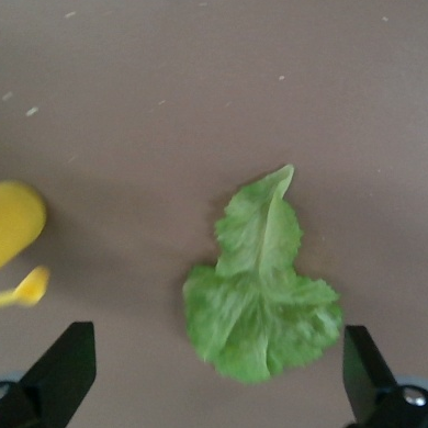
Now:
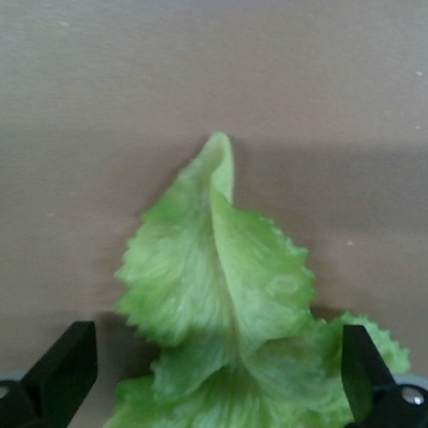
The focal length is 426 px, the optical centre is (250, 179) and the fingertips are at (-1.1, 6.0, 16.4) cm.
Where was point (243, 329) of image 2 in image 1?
[263, 255]
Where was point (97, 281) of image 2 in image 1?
[208, 210]
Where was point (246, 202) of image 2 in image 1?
[289, 199]
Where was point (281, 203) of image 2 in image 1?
[302, 205]
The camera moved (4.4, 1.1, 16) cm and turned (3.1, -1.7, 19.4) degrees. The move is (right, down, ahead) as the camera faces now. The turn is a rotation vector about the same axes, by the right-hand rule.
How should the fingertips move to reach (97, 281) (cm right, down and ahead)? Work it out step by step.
In image 1: (208, 210)
Lens distortion: small
Corrected for the turn = (208, 210) rotated by (-3.1, 1.7, -19.4) degrees = (237, 243)
Shift in x = 237 - 97 = 140 px
Pixels from centre = 237 - 250 = -13 px
Depth = (focal length × move right - pixels from centre × move ahead) / shift = (426 × 4.4 - (-13) × 16) / 140 = (1874.4 - (-208)) / 140 = 2082.4 / 140 = 14.9 cm
Right of the camera = (x - centre x) × depth / focal length = (97 - 250) × 14.9 / 426 = -5.4 cm
Down from the camera = (y - centre y) × depth / focal length = (281 - 179) × 14.9 / 426 = 3.6 cm
Offset = (right, down, depth) - fingertips = (-5.4, 3.6, 14.9) - (-1.1, 6.0, 16.4) = (-4.3, -2.4, -1.5) cm
Between the fingers? no
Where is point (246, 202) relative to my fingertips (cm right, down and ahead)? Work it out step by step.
In image 1: (289, 199)
Lens distortion: small
Corrected for the turn = (289, 199) rotated by (-3.1, 1.7, -19.4) degrees = (310, 206)
Shift in x = 310 - 246 = 64 px
Pixels from centre = 310 - 250 = 60 px
Depth = (focal length × move right - pixels from centre × move ahead) / shift = (426 × 4.4 - 60 × 16) / 64 = (1874.4 - 960) / 64 = 914.4 / 64 = 14.3 cm
Right of the camera = (x - centre x) × depth / focal length = (246 - 250) × 14.3 / 426 = -0.1 cm
Down from the camera = (y - centre y) × depth / focal length = (202 - 179) × 14.3 / 426 = 0.8 cm
Offset = (right, down, depth) - fingertips = (-0.1, 0.8, 14.3) - (-1.1, 6.0, 16.4) = (1.0, -5.2, -2.1) cm
Between the fingers? no
